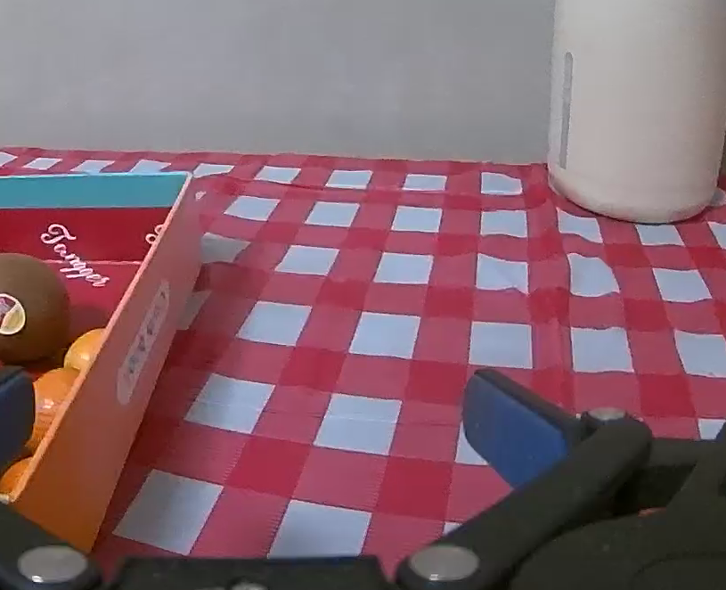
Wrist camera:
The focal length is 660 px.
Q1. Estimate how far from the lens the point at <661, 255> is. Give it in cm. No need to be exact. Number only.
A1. 37

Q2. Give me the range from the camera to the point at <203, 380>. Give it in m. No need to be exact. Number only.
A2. 0.29

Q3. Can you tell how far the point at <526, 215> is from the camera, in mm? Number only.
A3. 414

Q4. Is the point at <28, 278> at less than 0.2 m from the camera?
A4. No

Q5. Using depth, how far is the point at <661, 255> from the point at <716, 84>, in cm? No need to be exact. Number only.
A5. 11

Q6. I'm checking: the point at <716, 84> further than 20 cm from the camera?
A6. Yes

